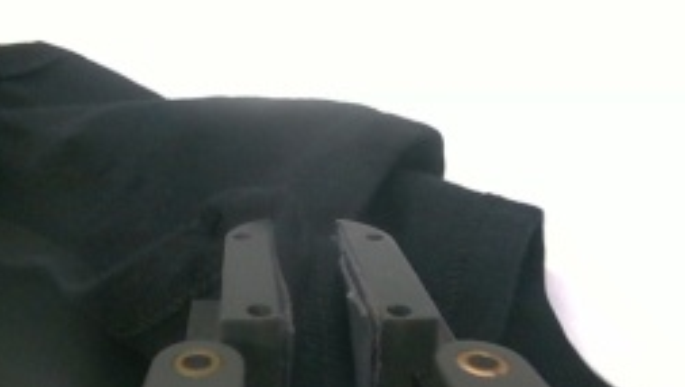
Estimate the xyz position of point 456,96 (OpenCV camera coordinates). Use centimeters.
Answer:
(4.2, -3.6, 23.5)

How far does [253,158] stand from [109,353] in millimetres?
71

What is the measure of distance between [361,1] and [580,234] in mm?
154

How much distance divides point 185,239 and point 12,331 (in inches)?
2.61

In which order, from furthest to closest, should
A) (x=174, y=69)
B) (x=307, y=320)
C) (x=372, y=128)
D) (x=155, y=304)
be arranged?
(x=174, y=69)
(x=372, y=128)
(x=155, y=304)
(x=307, y=320)

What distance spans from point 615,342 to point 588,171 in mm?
60

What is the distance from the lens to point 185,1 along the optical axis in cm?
31.1

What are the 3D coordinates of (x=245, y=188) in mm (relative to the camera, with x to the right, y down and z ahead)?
(-29, -2, 170)

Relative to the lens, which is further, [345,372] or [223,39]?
[223,39]

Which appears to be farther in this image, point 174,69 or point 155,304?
point 174,69

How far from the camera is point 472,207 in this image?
0.153 metres

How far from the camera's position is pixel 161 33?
294 mm

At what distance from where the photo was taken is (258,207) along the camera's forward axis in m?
0.155

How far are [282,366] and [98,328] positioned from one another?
10.2 cm

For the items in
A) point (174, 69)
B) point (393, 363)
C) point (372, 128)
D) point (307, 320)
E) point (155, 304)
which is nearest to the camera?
point (393, 363)

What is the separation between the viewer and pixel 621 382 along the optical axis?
157mm

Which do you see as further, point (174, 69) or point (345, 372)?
point (174, 69)

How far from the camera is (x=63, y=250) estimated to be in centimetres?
16.5

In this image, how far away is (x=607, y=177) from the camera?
0.200 meters

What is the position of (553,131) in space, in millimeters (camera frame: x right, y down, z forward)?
(71, -21, 216)

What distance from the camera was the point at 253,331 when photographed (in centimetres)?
7.6

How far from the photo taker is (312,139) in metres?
0.178
